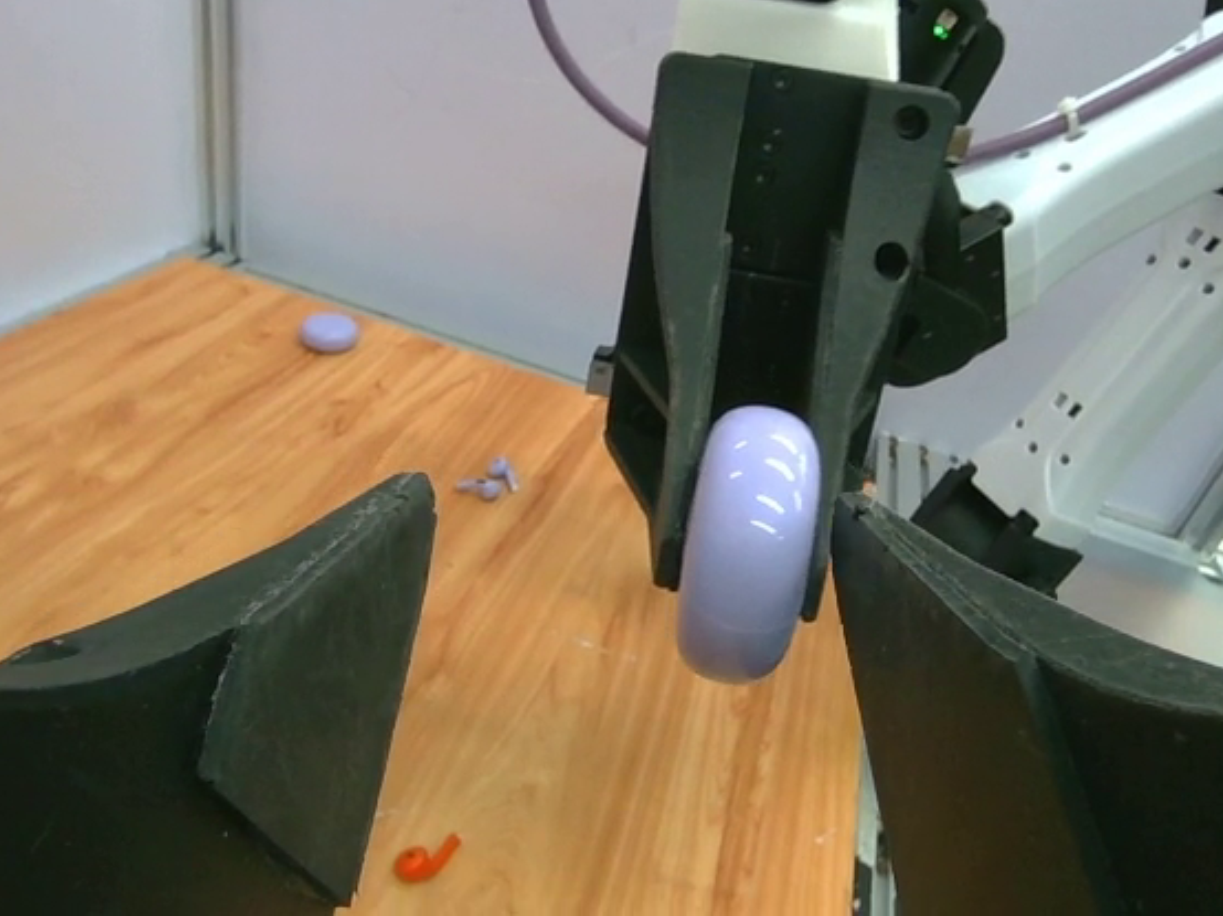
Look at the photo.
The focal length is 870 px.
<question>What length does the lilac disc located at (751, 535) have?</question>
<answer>0.046 meters</answer>
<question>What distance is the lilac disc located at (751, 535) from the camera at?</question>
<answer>0.133 meters</answer>
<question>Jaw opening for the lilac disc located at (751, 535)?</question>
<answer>0.020 meters</answer>
